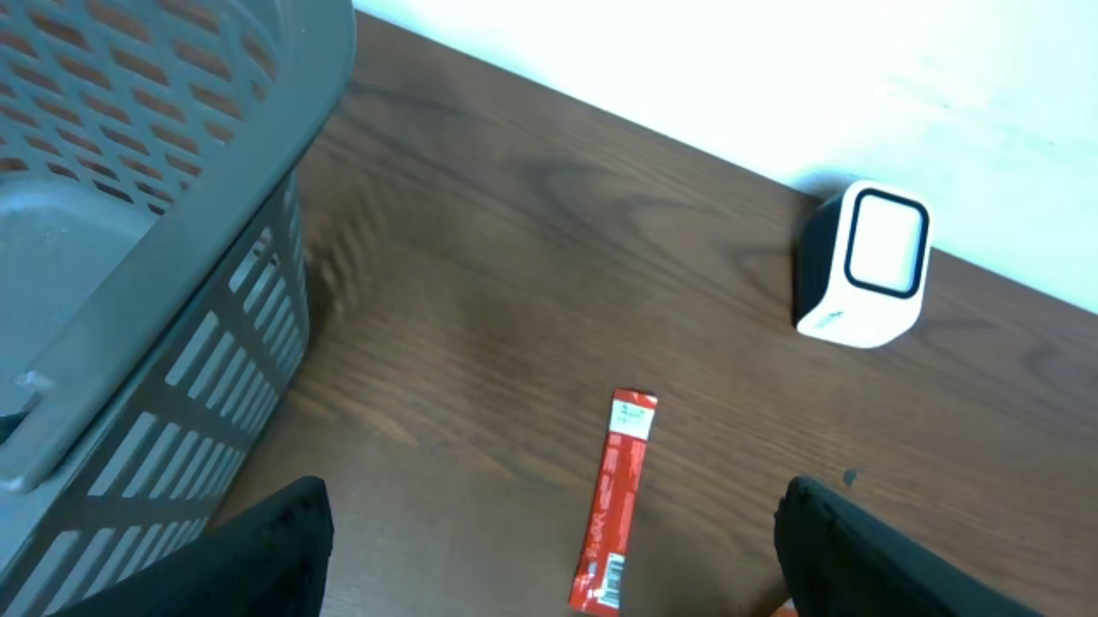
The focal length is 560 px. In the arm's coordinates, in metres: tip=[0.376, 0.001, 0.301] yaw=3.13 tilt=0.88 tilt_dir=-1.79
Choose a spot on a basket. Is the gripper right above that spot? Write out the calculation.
Basket: at (168, 95)
Where the gripper would land: (434, 533)
Gap right in the picture ~ -0.146 m
Gap up in the picture ~ 0.176 m
Picture right, in the arm's axes = (cos(yaw), sin(yaw)) = (cos(3.13), sin(3.13)) = (-1.000, 0.012)
Picture up, in the arm's axes = (-sin(yaw), cos(yaw)) = (-0.012, -1.000)
Move = gap right * picture right + gap up * picture up = -0.146 * (-1.000, 0.012) + 0.176 * (-0.012, -1.000) = (0.144, -0.178) m
Goal = tip + move = (0.376, 0.001) + (0.144, -0.178) = (0.520, -0.177) m
Length of the move = sqrt(0.144**2 + (-0.178)**2) = 0.229 m
Lined up (within 0.02 m)? 0.229 >= 0.02, so no
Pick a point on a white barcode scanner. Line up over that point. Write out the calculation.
White barcode scanner: at (863, 247)
Where the gripper would land: (434, 533)
Gap right in the picture ~ 0.318 m
Gap up in the picture ~ 0.221 m
Picture right, in the arm's axes = (cos(yaw), sin(yaw)) = (cos(3.13), sin(3.13)) = (-1.000, 0.012)
Picture up, in the arm's axes = (-sin(yaw), cos(yaw)) = (-0.012, -1.000)
Move = gap right * picture right + gap up * picture up = 0.318 * (-1.000, 0.012) + 0.221 * (-0.012, -1.000) = (-0.321, -0.217) m
Goal = tip + move = (0.376, 0.001) + (-0.321, -0.217) = (0.055, -0.216) m
Length of the move = sqrt((-0.321)**2 + (-0.217)**2) = 0.387 m
Lined up before the move (within 0.02 m)? 0.387 >= 0.02, so no
